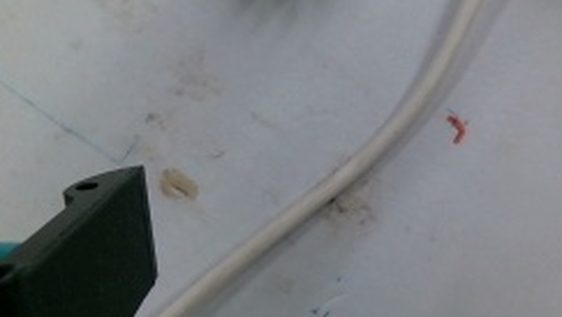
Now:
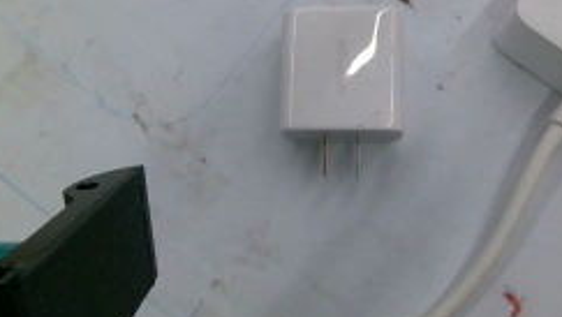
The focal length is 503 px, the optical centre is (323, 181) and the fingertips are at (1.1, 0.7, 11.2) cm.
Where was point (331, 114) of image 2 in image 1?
out of view
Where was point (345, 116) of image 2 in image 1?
out of view
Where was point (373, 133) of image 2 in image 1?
out of view
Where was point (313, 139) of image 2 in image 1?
out of view
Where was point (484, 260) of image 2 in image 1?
[427, 84]
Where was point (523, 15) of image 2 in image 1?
out of view
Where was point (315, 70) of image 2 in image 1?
out of view
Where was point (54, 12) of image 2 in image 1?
out of view
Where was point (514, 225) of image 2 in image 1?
[459, 44]
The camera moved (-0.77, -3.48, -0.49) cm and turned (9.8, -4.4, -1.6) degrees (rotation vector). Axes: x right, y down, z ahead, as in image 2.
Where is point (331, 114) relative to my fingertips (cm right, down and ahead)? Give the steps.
In image 1: out of view, so can't triangulate
Depth by eye ≈ 18.6 cm
Right of the camera = (x - centre x) * depth / focal length = (331 - 323) * 18.6 / 503 = 0.3 cm
Down from the camera = (y - centre y) * depth / focal length = (114 - 181) * 18.6 / 503 = -2.5 cm
Offset = (right, down, depth) - fingertips = (0.3, -2.5, 18.6) - (1.1, 0.7, 11.2) = (-0.8, -3.2, 7.4) cm
If I closed now, would that point be between the fingertips? no
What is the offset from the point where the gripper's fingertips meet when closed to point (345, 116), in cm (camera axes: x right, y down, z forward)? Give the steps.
In image 1: out of view, so can't triangulate
Depth by eye ≈ 18.5 cm
Right of the camera = (x - centre x) * depth / focal length = (345 - 323) * 18.5 / 503 = 0.8 cm
Down from the camera = (y - centre y) * depth / focal length = (116 - 181) * 18.5 / 503 = -2.4 cm
Offset = (right, down, depth) - fingertips = (0.8, -2.4, 18.5) - (1.1, 0.7, 11.2) = (-0.3, -3.1, 7.3) cm
If I closed now, would that point be between the fingertips? no
